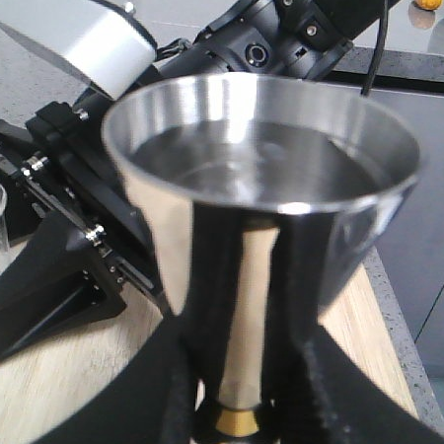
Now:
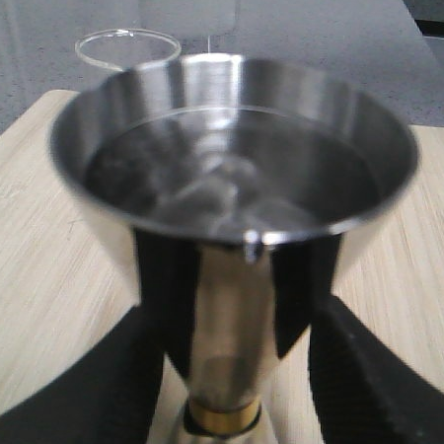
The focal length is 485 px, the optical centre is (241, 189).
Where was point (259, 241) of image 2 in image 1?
moved
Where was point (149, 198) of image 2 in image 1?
moved
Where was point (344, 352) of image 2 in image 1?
on the gripper
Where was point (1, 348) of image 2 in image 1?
out of view
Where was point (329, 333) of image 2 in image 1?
on the gripper
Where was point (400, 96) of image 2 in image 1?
hidden
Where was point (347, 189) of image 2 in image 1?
moved
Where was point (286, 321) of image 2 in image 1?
on the gripper
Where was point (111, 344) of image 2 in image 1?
on the gripper
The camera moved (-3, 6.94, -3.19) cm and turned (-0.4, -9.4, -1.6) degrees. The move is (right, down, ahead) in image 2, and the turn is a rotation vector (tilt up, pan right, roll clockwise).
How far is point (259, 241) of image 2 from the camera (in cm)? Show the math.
Same point in image 1: it moved, so can't triangulate
Depth ≈ 5.2 cm
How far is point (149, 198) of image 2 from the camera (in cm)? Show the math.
Same point in image 1: it moved, so can't triangulate
Depth ≈ 8.9 cm
